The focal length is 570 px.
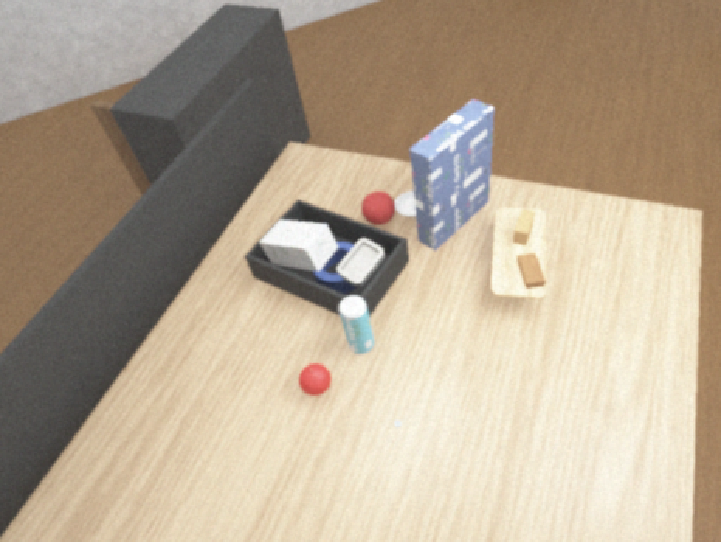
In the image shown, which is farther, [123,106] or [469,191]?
[123,106]

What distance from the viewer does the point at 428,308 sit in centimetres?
121.0

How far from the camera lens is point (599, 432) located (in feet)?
3.236

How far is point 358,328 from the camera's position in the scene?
1.087 metres

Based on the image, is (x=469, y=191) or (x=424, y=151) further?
(x=469, y=191)

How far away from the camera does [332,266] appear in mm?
1319

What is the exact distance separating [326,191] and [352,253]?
31.7 centimetres

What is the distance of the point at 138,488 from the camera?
3.446ft

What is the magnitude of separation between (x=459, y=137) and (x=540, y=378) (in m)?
0.502

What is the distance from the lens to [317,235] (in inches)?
47.78

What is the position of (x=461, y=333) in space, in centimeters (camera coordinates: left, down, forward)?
(-20.7, 12.7, 115.9)

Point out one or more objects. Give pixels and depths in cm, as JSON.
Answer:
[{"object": "block", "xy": [531, 271], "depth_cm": 112.9}, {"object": "box", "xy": [300, 244], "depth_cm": 121.1}, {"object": "tray", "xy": [360, 263], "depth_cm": 123.6}]

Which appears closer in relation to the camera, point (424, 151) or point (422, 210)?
point (424, 151)

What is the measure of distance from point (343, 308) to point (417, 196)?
0.312 meters

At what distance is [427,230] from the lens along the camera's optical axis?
1.277 metres

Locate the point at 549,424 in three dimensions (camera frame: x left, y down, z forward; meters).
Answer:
(-0.342, 0.277, 1.009)

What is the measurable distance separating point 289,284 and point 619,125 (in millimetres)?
2088

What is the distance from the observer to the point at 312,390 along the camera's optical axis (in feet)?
3.540
